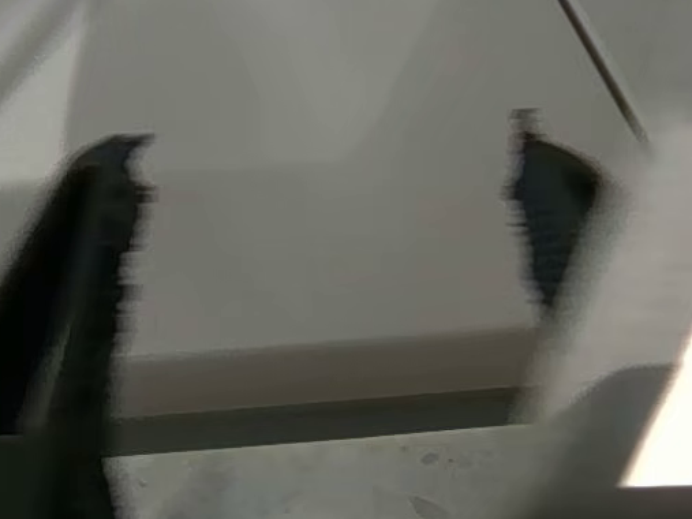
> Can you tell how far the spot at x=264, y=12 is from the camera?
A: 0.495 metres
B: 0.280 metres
B
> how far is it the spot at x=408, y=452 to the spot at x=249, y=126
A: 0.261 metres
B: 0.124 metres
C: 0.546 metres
B
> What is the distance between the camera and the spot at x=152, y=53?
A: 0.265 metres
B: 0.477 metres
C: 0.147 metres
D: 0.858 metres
A
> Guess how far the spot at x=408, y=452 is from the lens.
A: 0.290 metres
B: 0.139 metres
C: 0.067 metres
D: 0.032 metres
B
